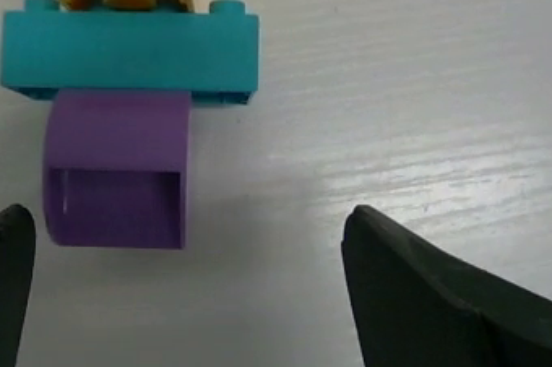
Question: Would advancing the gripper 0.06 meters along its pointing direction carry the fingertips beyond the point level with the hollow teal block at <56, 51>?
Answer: Yep

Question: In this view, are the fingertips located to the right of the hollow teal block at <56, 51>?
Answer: Yep

